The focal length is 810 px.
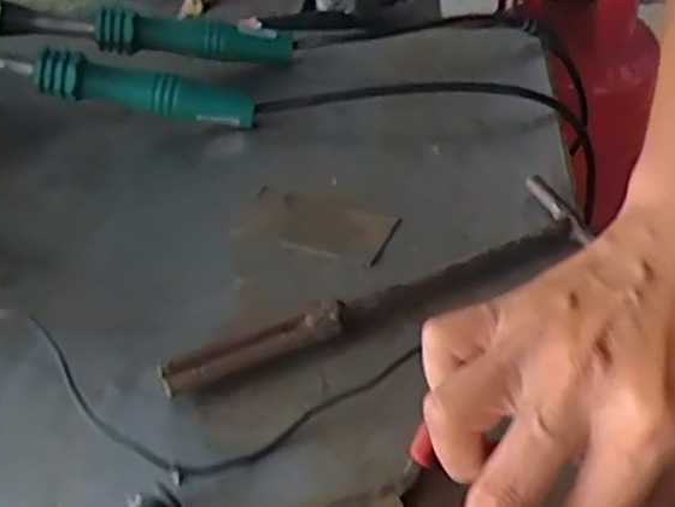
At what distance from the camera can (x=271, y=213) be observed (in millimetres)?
452

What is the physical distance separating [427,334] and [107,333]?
17.1 cm

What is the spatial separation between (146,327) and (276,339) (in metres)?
0.069

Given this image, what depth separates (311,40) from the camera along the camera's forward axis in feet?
1.821

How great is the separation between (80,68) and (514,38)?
293 millimetres

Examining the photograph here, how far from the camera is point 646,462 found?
0.801ft

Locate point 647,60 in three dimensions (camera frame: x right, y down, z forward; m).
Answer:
(0.496, -0.307, 1.265)

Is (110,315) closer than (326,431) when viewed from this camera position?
No

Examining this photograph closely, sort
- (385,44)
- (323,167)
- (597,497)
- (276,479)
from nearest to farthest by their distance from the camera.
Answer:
(597,497)
(276,479)
(323,167)
(385,44)

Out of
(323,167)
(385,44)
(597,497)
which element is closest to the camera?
(597,497)

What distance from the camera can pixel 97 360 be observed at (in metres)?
0.371

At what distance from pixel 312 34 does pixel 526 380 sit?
363mm

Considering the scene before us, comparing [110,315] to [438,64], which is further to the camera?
[438,64]

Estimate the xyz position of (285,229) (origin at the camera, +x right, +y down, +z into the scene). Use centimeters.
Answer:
(-2.8, -1.3, 43.8)

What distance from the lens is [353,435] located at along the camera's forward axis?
33.7 cm

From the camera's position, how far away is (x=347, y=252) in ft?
1.370

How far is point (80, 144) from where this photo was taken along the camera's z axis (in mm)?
506

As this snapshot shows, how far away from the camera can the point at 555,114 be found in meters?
0.511

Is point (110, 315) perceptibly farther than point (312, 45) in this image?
No

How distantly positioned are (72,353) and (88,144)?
18.1 cm

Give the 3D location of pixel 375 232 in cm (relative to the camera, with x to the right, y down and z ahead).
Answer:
(2.0, -1.1, 43.1)

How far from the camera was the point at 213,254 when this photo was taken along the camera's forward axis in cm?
42.3
